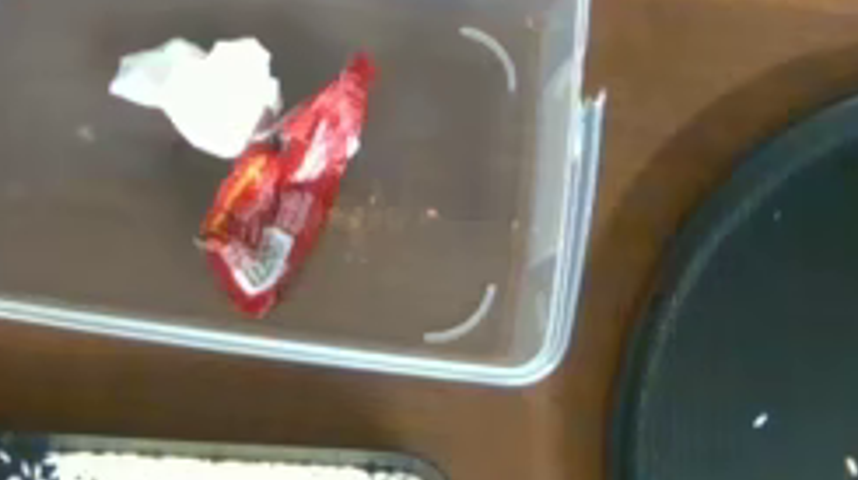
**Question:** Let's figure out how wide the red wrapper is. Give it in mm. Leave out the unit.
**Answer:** 44

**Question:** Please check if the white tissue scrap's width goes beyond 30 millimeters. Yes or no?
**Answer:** yes

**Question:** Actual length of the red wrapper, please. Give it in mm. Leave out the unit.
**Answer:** 99

